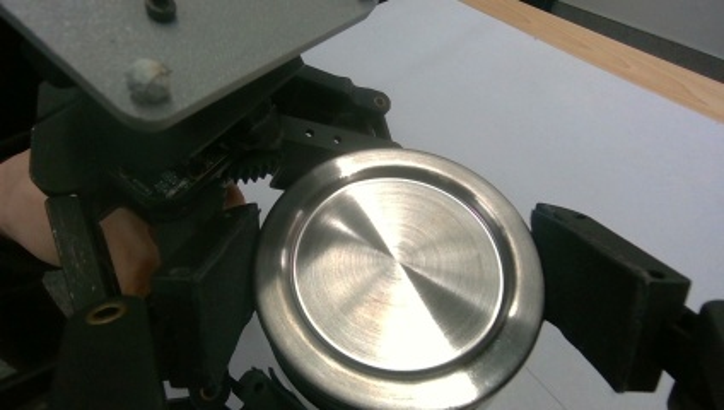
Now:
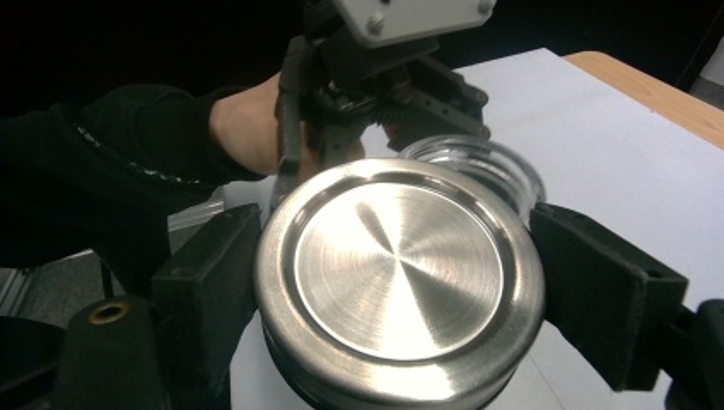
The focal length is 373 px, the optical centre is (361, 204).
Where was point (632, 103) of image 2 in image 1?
[517, 33]
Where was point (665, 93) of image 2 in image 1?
[541, 19]
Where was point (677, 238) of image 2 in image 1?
[580, 161]
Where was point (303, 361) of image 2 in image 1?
on the gripper
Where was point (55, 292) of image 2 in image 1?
out of view
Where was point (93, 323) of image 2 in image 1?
on the gripper
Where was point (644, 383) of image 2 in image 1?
on the gripper
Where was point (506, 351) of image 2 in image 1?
on the gripper
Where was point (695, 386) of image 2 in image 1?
on the gripper
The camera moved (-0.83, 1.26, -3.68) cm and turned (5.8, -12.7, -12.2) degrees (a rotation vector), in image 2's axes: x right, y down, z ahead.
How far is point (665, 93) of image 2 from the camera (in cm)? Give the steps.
In image 1: (541, 19)
Lens distortion: small
Corrected for the turn = (541, 19) rotated by (-5.8, 12.7, 12.2) degrees = (683, 94)
Disparity in x = 683 - 665 = 18 px
Pixels from centre = 683 - 361 = 322 px
Depth = (focal length * move right - pixels from centre * move ahead) / disparity = (373 * (-0.83) - 322 * (-3.68)) / 18 = (-309.59 - (-1184.96)) / 18 = 875.37 / 18 = 48.6 cm
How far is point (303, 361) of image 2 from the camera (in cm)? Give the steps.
In image 1: it moves with the camera, so can't triangulate
Depth by eye: about 6.7 cm
